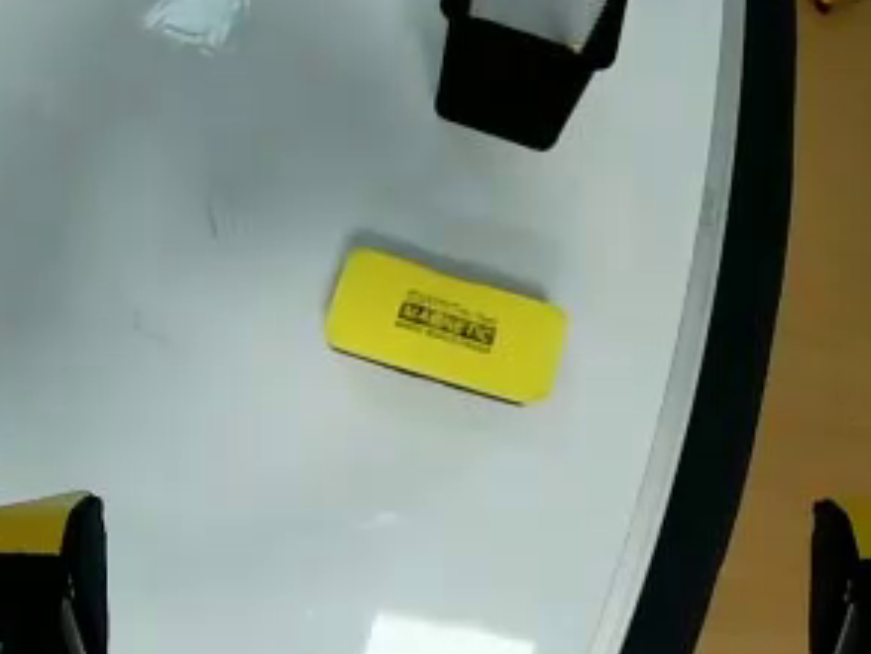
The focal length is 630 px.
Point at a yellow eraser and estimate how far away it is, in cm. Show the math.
Pixel: (399, 313)
Edge pixels: (334, 293), (558, 362)
Size in pixels = √((558 - 334)² + (362 - 293)²) = 234 px
Real size ≈ 11.0 cm
Distance = focal length × real size / size in pixels = 630 × 11.0 / 234 = 29.6 cm
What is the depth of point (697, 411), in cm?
31.9
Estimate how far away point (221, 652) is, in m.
0.252
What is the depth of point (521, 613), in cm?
27.5
